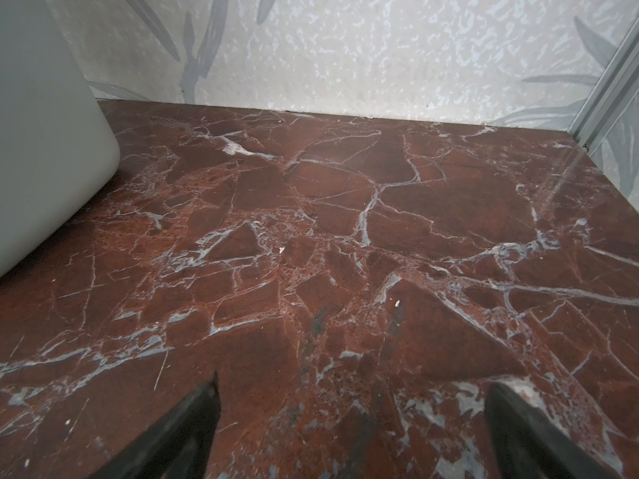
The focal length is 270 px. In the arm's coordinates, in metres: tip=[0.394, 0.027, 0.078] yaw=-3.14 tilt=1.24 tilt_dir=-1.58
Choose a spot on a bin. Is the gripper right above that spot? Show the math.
Bin: pixel (28, 143)
Spot straight below the gripper: (342, 439)
Gap right in the image ~ -0.224 m
Gap up in the image ~ 0.151 m
Image right, in the arm's axes = (cos(yaw), sin(yaw)) = (cos(-3.14), sin(-3.14)) = (-1.000, -0.002)
Image up, in the arm's axes = (-sin(yaw), cos(yaw)) = (0.002, -1.000)
Move = gap right * image right + gap up * image up = -0.224 * (-1.000, -0.002) + 0.151 * (0.002, -1.000) = (0.224, -0.151) m
New position = tip + move = (0.394, 0.027) + (0.224, -0.151) = (0.618, -0.124) m
Distance to move = sqrt(0.224**2 + (-0.151)**2) = 0.270 m
Lined up (within 0.02 m)? 0.270 >= 0.02, so no
